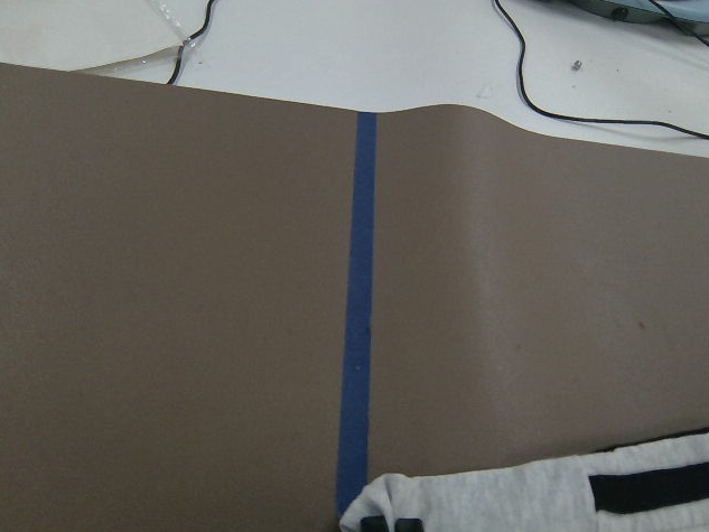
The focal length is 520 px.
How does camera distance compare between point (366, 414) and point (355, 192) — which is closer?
point (366, 414)

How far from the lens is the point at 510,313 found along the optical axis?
216 mm

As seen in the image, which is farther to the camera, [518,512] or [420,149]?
[420,149]

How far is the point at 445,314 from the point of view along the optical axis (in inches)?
8.34

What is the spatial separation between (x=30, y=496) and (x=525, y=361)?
17.5 cm

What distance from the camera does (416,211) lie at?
24.3 cm

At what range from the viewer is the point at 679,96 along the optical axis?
52.3 centimetres

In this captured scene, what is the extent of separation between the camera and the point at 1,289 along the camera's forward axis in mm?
193

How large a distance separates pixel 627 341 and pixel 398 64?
0.36 metres

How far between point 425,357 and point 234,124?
150 millimetres

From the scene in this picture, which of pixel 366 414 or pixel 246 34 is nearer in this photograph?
pixel 366 414

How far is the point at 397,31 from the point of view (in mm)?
523

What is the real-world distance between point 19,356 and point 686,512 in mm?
232

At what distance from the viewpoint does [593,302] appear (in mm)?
225

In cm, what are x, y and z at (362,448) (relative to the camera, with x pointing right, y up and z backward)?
(0.3, -6.2, -17.6)

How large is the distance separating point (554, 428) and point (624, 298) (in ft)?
0.25

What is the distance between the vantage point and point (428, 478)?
0.16 meters

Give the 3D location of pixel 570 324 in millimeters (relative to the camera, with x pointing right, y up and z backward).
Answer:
(90, -24, -217)

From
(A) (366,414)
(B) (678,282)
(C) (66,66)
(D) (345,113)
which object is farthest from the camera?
(C) (66,66)

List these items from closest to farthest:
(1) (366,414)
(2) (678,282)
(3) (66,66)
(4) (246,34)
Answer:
1. (1) (366,414)
2. (2) (678,282)
3. (3) (66,66)
4. (4) (246,34)

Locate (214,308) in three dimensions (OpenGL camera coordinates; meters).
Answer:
(-0.054, -0.016, -0.200)

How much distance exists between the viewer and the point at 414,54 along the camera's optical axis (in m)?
0.50

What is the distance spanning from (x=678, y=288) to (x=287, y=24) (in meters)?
0.42
